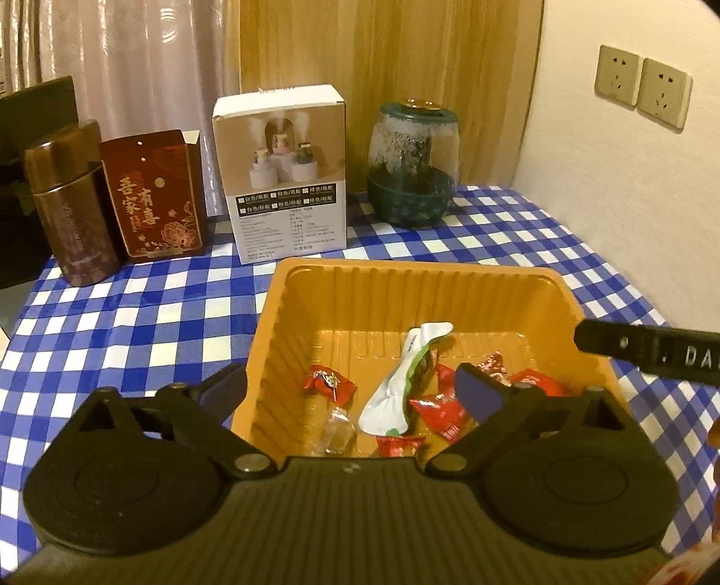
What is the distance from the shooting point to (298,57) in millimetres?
369

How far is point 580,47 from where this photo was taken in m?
0.349

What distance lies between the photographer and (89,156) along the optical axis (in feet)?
0.924

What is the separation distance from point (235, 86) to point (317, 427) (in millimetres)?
428

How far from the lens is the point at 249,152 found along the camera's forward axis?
309 mm

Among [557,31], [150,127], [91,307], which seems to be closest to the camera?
[91,307]

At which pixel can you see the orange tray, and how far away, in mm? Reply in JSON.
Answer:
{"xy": [450, 288], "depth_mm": 295}

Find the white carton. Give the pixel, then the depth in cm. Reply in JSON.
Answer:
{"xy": [284, 180], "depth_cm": 33.9}

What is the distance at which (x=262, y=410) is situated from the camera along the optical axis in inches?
7.46

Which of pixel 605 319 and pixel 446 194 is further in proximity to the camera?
pixel 446 194

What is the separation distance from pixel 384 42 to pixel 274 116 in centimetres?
23.7

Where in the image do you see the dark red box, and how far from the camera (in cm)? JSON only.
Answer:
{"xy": [155, 198], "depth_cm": 33.3}

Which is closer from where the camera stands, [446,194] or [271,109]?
[271,109]

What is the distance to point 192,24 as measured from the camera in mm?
808

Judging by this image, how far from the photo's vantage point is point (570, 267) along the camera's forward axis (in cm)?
41.1

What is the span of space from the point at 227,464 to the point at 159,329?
297mm

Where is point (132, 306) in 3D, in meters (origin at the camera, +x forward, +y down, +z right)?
(0.320, 0.025, -0.246)

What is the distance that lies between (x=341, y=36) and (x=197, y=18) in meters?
0.906

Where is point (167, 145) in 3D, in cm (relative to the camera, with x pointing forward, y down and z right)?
(29.9, -14.9, -19.6)

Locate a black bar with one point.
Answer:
[653, 351]

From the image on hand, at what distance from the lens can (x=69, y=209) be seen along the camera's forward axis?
281 millimetres
